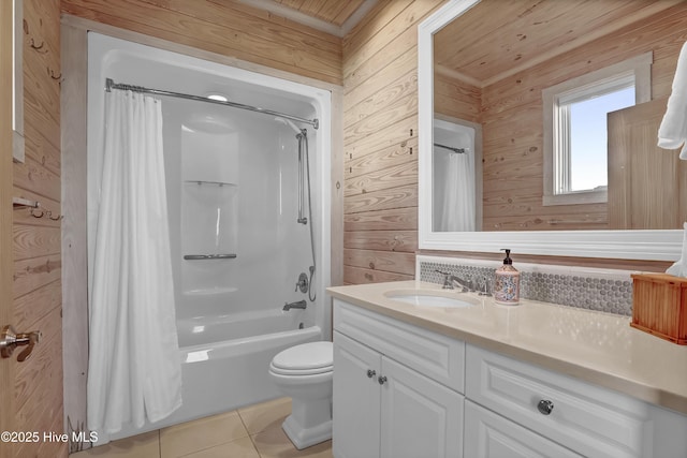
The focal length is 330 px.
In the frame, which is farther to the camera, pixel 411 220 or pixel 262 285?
pixel 262 285

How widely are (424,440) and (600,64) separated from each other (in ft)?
4.32

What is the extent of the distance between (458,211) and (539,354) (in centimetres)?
97

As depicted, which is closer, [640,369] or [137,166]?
[640,369]

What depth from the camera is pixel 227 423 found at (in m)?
1.88

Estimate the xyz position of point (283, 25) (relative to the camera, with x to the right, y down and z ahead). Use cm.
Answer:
(-40, -138, 221)

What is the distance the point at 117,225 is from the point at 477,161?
72.3 inches

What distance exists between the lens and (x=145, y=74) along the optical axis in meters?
1.99

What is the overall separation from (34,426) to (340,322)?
1.15m

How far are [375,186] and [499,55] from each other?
0.96m

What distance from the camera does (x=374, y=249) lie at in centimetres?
210

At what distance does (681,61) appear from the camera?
31.7 inches

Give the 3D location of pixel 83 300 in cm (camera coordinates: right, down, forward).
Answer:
(-130, 36, 163)

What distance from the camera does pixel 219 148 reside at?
289 cm

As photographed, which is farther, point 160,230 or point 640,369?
point 160,230

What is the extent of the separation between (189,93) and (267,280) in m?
1.67

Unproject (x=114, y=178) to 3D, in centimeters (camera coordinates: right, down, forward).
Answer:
(-121, -27, 172)

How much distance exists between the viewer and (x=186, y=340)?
2.49m

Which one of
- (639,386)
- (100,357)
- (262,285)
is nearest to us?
(639,386)

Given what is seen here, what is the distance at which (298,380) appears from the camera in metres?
1.66

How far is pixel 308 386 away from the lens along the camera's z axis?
1.67 m

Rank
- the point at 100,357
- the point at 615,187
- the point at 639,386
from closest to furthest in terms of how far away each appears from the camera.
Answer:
the point at 639,386, the point at 615,187, the point at 100,357

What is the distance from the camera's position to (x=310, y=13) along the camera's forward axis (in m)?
2.25
